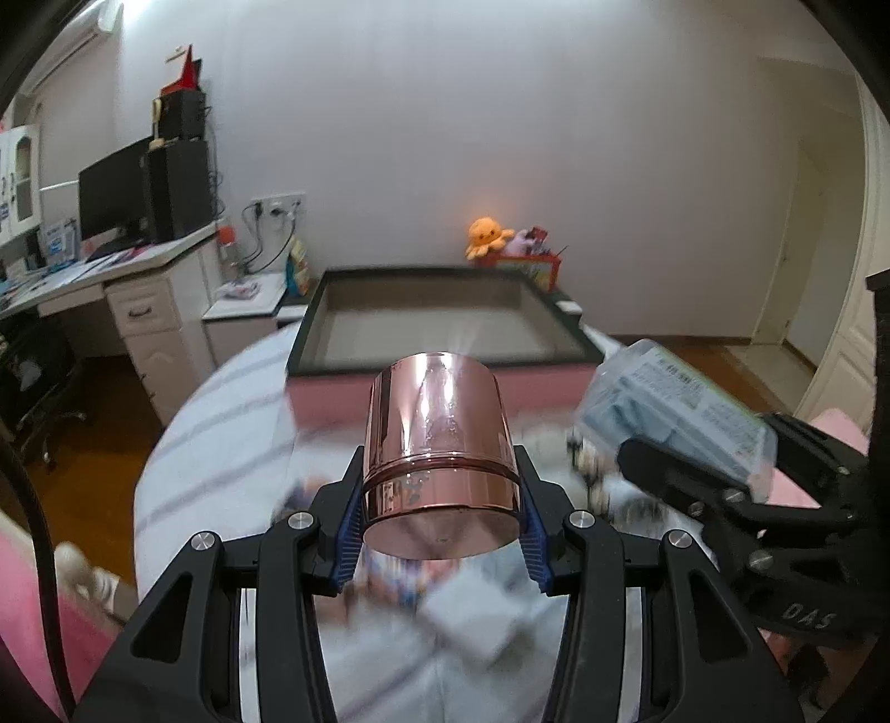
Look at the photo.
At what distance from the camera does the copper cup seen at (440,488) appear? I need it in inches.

I'd estimate 3.0 in.

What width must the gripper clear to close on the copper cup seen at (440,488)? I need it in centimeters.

4.1 cm, roughly.

